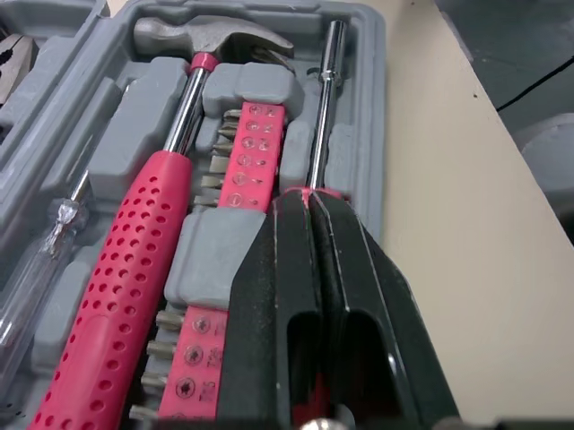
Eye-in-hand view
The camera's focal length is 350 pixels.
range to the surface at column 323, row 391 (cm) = 6.9
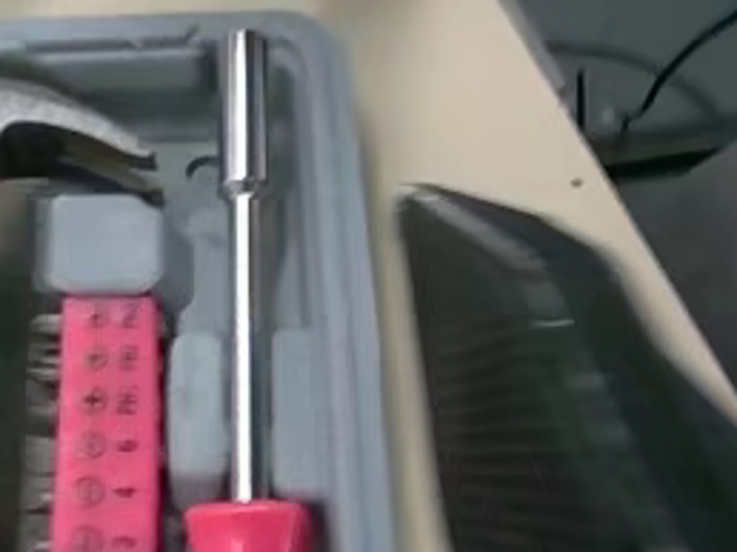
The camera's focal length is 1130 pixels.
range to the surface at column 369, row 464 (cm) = 17.3
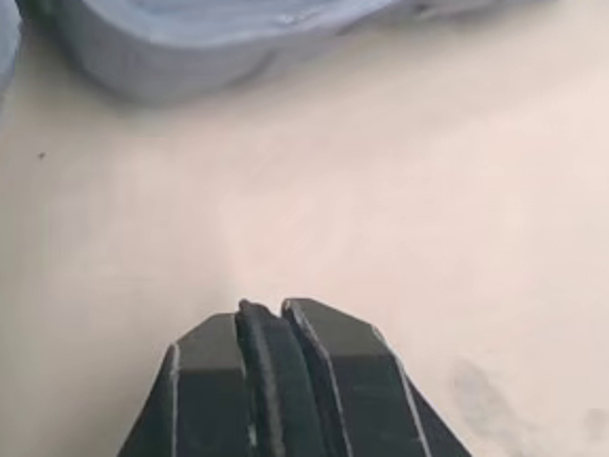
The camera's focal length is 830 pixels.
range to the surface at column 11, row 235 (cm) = 10.5
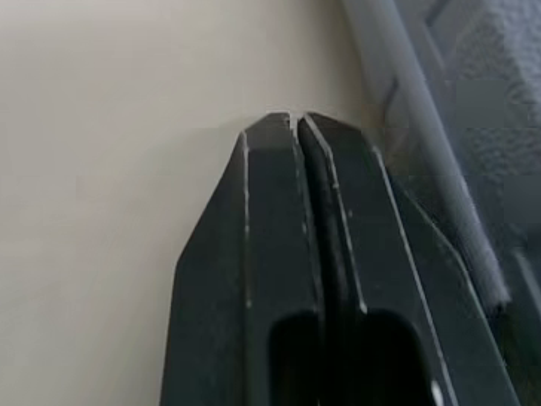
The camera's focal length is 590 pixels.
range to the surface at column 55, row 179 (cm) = 9.7
